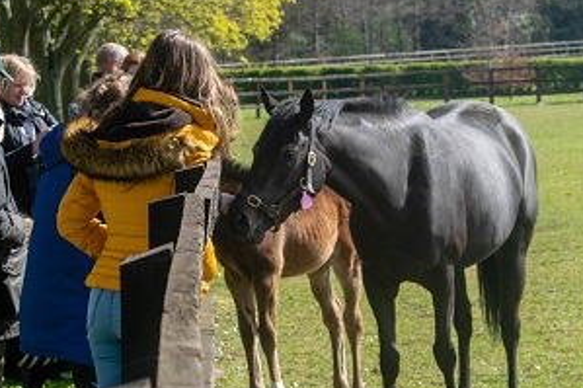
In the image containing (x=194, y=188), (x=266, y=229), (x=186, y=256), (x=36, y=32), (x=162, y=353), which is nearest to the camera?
(x=162, y=353)

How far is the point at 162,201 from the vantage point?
4.66 metres

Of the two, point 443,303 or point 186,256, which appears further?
point 443,303

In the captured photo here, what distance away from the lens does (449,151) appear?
8731 millimetres

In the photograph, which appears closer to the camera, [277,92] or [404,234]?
[404,234]

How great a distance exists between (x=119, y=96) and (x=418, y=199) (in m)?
2.77

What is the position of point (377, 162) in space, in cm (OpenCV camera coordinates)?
(44, -16, 821)

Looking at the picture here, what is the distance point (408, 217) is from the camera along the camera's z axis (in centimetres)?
836

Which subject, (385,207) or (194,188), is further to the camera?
(385,207)

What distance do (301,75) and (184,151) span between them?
2330 inches

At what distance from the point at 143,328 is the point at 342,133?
4.38m

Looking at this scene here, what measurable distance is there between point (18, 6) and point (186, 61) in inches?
894

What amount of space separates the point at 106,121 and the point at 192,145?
0.30 m

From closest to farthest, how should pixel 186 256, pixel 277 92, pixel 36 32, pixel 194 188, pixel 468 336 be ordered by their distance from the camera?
pixel 186 256 < pixel 194 188 < pixel 468 336 < pixel 36 32 < pixel 277 92

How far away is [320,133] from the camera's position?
795cm

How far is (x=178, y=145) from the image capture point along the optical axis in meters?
5.51

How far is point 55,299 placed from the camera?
246 inches

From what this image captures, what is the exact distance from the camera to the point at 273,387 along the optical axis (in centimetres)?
917

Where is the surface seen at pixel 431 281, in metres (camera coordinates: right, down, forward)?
(0.75, 0.47, 8.55)

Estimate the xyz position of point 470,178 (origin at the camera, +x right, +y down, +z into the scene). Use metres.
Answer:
(0.99, -0.09, 8.87)

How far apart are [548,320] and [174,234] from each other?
8208mm

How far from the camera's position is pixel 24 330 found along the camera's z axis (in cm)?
622

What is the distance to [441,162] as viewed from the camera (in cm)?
858
